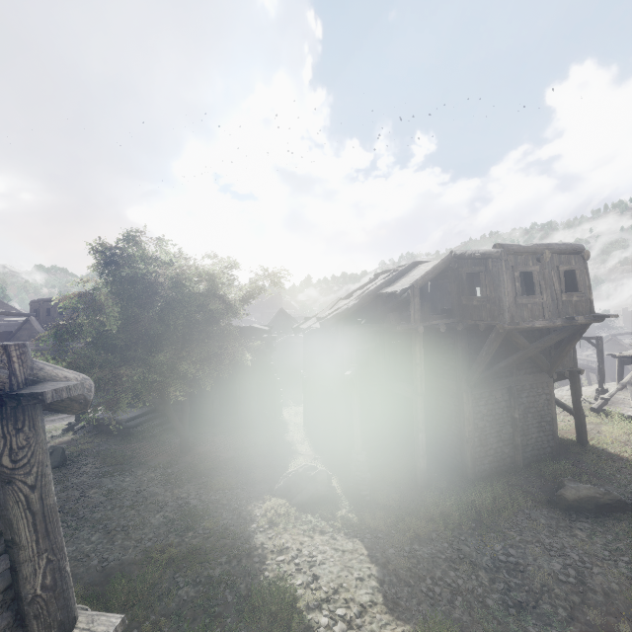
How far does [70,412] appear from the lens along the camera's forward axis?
4199mm

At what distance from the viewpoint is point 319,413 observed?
1662 centimetres

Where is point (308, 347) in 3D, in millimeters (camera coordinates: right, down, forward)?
(-441, 1853, 18828)

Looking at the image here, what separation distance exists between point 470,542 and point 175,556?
893 centimetres

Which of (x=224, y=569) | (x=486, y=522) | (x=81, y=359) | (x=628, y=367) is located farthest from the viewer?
(x=628, y=367)

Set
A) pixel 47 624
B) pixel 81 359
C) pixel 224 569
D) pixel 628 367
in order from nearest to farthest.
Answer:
pixel 47 624 → pixel 224 569 → pixel 81 359 → pixel 628 367

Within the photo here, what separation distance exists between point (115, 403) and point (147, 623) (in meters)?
8.49

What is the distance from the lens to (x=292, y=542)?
9.73 metres

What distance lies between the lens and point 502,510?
447 inches

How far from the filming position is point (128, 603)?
757cm

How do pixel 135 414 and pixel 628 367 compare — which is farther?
pixel 628 367

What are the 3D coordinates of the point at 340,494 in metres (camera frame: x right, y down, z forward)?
(0.96, 7.04, 12.48)

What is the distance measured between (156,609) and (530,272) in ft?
51.2

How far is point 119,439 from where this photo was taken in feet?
61.2

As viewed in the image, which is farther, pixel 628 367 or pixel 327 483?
pixel 628 367

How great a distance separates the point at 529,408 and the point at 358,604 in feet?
37.8

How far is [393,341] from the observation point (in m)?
15.6

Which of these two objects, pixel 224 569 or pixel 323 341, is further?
pixel 323 341

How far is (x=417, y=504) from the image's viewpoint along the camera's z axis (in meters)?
12.1

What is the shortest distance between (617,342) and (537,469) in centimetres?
4508

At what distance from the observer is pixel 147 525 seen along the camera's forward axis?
34.7ft

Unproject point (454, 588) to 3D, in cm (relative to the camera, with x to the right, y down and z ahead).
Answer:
(365, 716, 832)

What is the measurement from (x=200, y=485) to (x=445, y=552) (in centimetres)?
947
